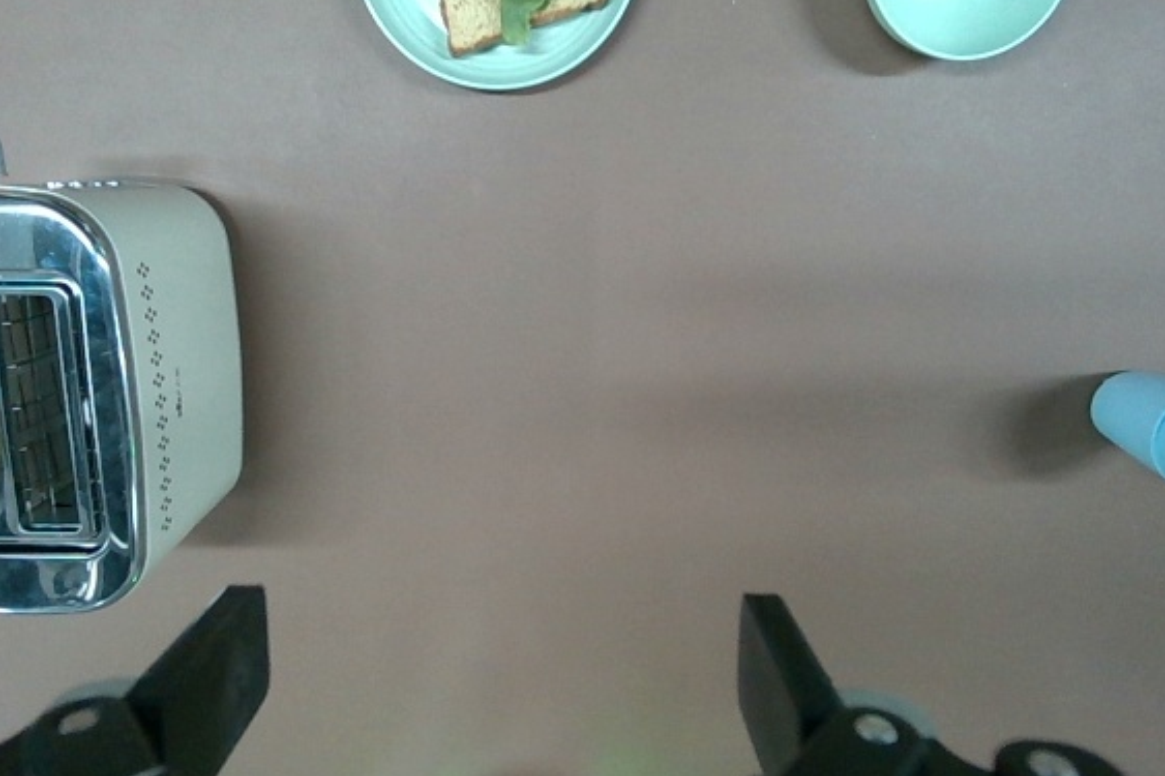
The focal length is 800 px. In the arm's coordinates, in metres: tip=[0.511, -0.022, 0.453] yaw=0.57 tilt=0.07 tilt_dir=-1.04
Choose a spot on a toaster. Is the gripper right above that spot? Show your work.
Toaster: at (85, 292)
Where the gripper would land: (543, 319)
Offset right in the image ≈ -0.247 m
Offset up in the image ≈ 0.045 m
Image right, in the arm's axes = (cos(yaw), sin(yaw)) = (cos(0.57), sin(0.57)) = (0.842, 0.540)
Image up, in the arm's axes = (-sin(yaw), cos(yaw)) = (-0.540, 0.842)
Move = offset right × image right + offset up × image up = -0.247 × (0.842, 0.540) + 0.045 × (-0.540, 0.842) = (-0.232, -0.095) m
New position = tip + move = (0.511, -0.022) + (-0.232, -0.095) = (0.279, -0.117) m
Distance to move = √((-0.232)² + (-0.095)²) = 0.251 m
Lined up (within 0.02 m)? 0.251 ≥ 0.02, so no
